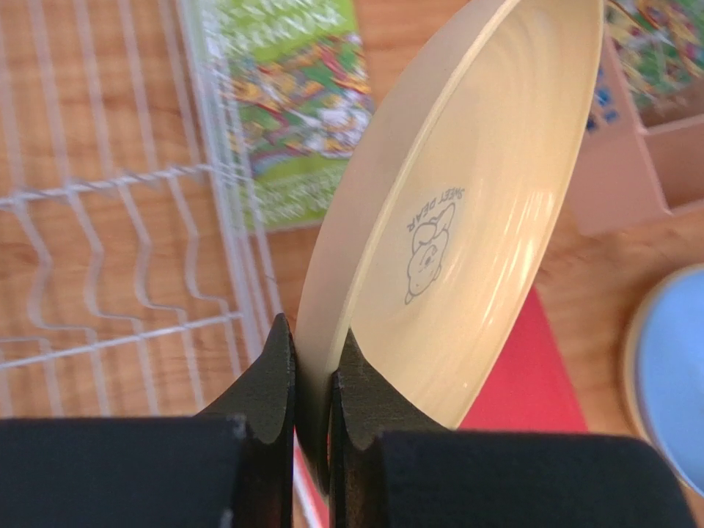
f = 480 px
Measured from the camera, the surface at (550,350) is 16.4 inches away.
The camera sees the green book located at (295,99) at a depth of 14.3 inches.
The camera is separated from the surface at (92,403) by 12.6 inches.
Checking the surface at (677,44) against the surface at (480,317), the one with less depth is the surface at (480,317).
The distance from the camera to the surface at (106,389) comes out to 12.8 inches.
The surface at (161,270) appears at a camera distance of 13.6 inches.
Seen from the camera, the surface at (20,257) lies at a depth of 12.6 inches.
